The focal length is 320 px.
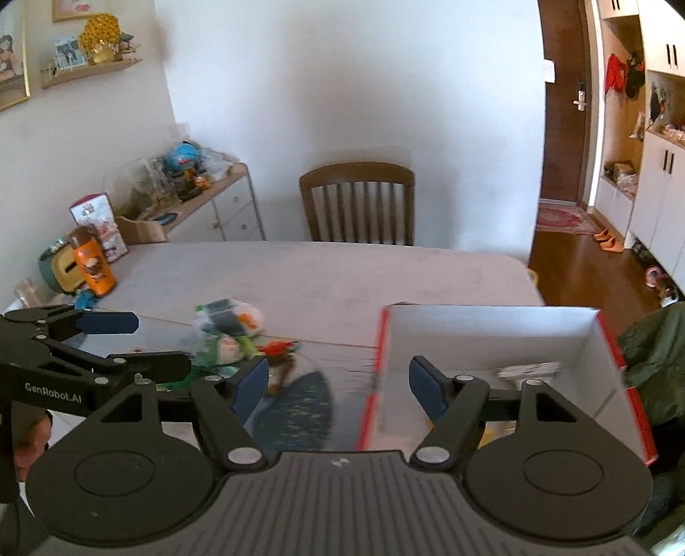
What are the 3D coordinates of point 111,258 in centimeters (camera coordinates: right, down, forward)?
(-74.4, -9.1, 84.7)

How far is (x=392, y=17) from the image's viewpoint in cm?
85.3

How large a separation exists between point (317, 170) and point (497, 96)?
0.774 m

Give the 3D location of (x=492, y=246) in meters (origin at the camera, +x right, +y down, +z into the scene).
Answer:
(0.695, -0.180, 1.334)

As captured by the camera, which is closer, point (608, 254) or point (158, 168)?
point (158, 168)

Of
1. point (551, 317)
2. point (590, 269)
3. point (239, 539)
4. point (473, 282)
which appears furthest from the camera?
point (590, 269)

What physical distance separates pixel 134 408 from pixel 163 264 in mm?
831

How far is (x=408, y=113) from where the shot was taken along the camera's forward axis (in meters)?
1.088

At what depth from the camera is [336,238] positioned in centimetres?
137.5

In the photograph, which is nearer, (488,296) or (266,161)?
(488,296)

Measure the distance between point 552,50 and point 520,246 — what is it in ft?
6.793

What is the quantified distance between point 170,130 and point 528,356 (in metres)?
1.629

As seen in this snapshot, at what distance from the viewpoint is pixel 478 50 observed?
854 mm

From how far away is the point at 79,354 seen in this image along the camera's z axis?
0.122 metres

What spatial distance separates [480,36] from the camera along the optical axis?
0.815 metres

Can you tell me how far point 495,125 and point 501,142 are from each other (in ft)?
0.245

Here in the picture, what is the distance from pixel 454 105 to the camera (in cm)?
102.2

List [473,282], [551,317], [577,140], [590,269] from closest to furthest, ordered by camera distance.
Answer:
1. [551,317]
2. [473,282]
3. [590,269]
4. [577,140]

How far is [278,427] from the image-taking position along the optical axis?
0.370 m

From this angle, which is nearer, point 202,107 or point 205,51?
point 205,51

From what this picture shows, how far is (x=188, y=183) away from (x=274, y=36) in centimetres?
71.9

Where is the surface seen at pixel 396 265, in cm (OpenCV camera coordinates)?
(11.3, -4.1, 62.7)

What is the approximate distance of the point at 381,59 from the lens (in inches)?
38.37
